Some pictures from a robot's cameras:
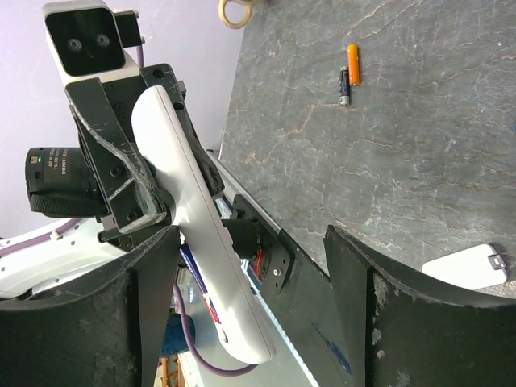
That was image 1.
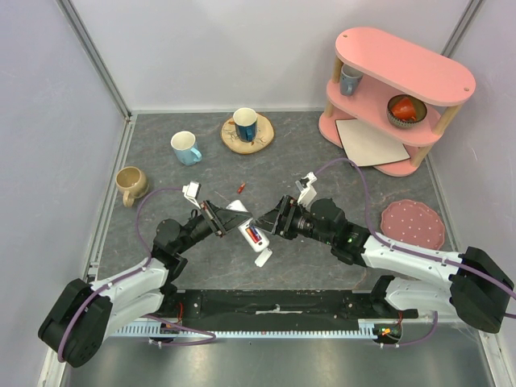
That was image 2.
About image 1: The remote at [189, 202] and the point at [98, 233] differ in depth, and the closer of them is the remote at [189, 202].
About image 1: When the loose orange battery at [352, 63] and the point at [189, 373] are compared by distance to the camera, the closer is the loose orange battery at [352, 63].
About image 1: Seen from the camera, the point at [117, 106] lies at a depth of 21.0 centimetres.
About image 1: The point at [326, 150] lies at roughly 37.1 centimetres from the camera.
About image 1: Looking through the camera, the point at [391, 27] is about 29.7 centimetres away.
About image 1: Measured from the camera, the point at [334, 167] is 35.9 centimetres away.
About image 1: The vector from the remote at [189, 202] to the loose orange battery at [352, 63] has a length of 26.6 centimetres.
